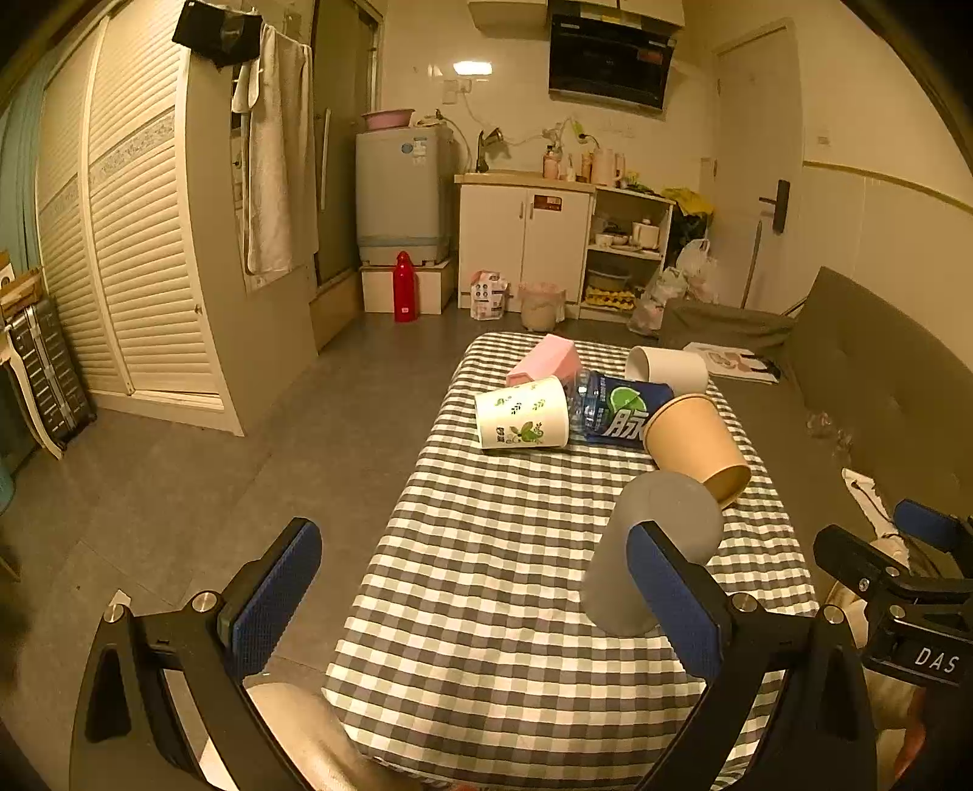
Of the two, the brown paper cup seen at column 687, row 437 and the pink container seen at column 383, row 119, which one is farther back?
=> The pink container is the farther one.
